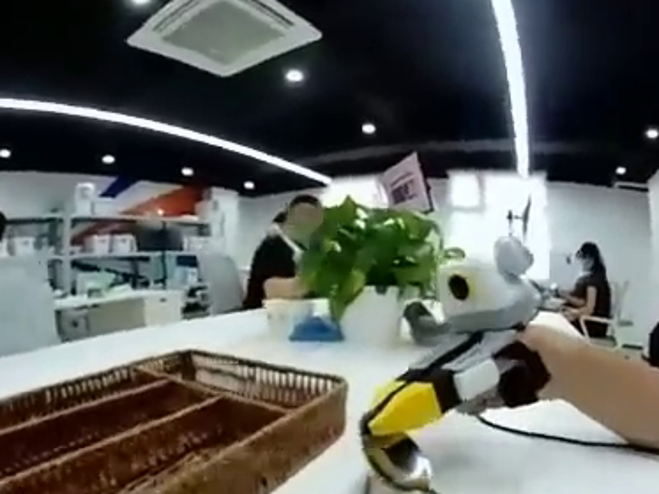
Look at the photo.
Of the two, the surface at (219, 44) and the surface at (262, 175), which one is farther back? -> the surface at (262, 175)
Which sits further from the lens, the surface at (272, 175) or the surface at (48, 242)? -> the surface at (272, 175)
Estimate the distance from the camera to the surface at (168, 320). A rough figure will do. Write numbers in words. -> two hundred eighty-one centimetres
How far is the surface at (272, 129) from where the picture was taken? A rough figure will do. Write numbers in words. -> four hundred twenty-six centimetres
